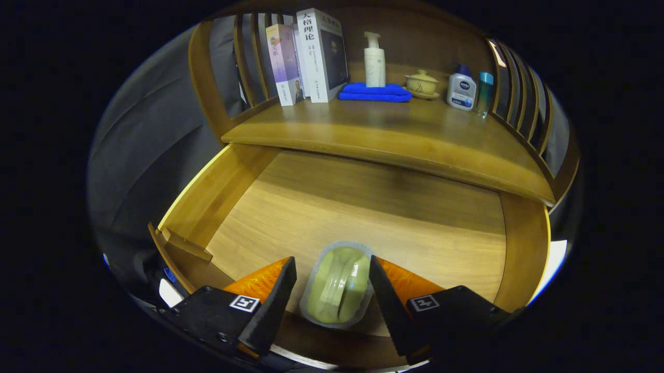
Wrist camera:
1. Between the spot at 437,127 and the drawer near 363,217, how far is it?
approximately 175 millimetres
2. Camera distance of the drawer near 363,217?
approximately 223 millimetres
3. Distance of the spot at 236,122 from the lens?
approximately 244 millimetres
4. the depth at the spot at 383,255?
approximately 185 millimetres
